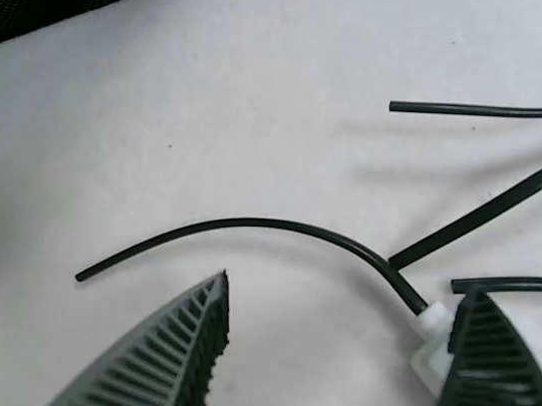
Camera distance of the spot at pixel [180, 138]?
0.172 m.
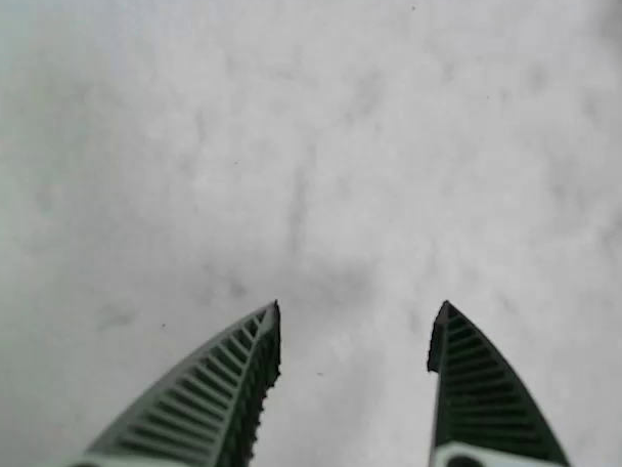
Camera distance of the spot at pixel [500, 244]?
0.147 m.
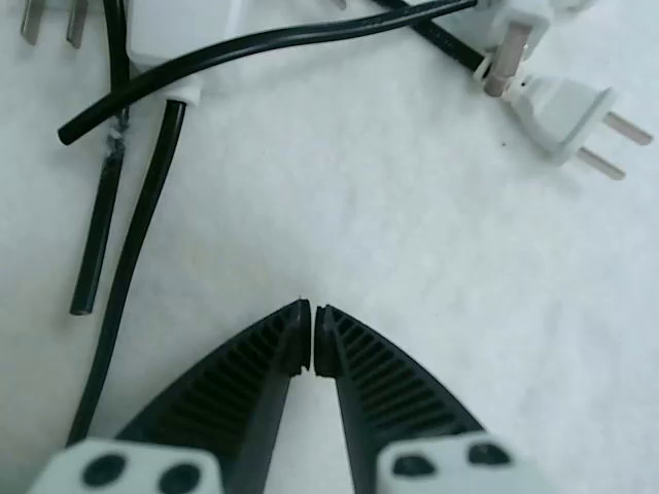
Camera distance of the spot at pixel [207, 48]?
0.130 m.
